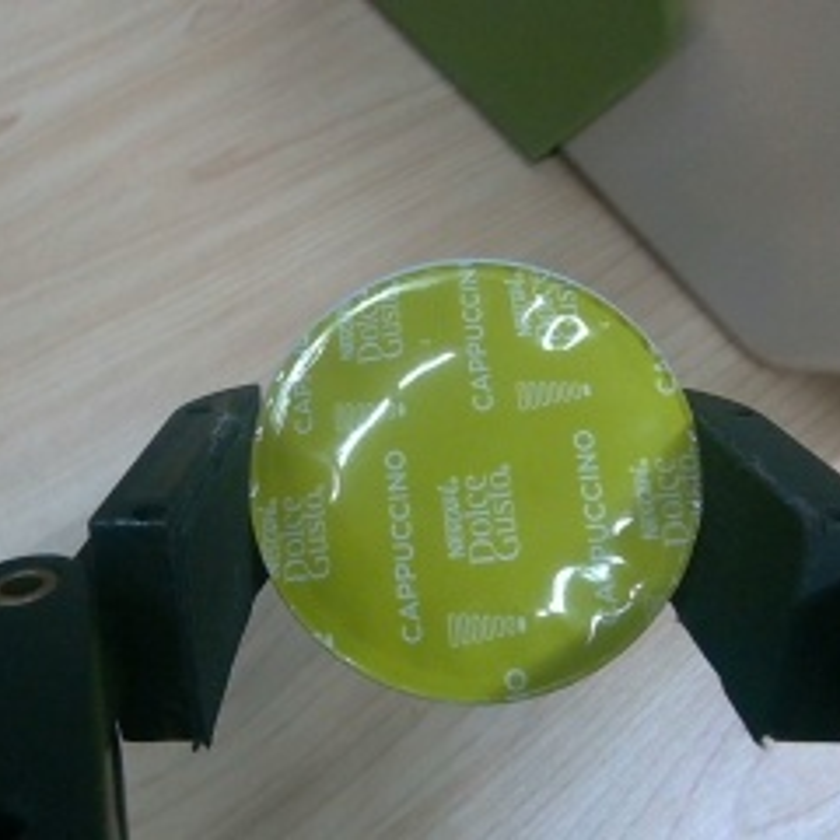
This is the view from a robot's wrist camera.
Query: How wide should I open the fingers to get around the yellow-green printed foil lid, in millimetres?
Result: 47 millimeters
